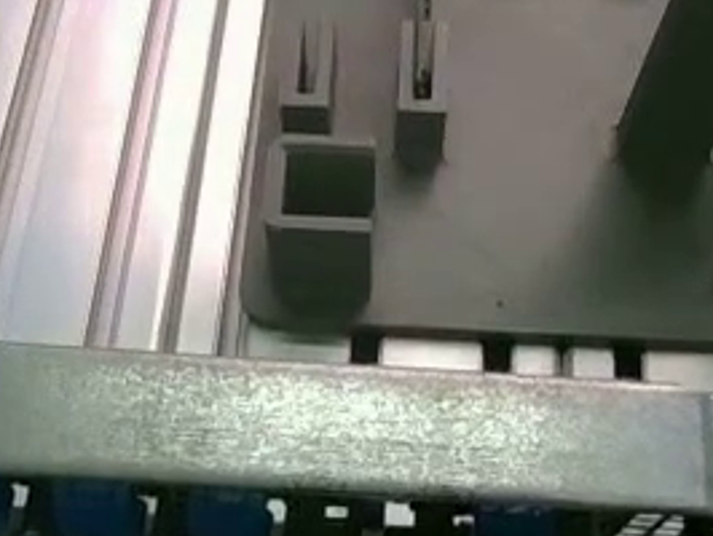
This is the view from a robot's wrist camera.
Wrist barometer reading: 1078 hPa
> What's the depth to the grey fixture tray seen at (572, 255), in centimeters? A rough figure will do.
33
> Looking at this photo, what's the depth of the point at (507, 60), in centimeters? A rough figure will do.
37
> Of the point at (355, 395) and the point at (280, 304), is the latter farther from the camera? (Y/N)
Y
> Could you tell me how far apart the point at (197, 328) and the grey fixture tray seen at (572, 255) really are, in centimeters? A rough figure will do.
12
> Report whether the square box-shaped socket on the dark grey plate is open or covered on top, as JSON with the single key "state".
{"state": "open"}
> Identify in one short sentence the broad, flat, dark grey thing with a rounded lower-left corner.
It is a grey plate-like fixture with raised holders on it.
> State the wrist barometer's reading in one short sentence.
The wrist barometer reads 1078 hPa.
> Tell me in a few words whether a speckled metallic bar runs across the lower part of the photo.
Yes, it does.
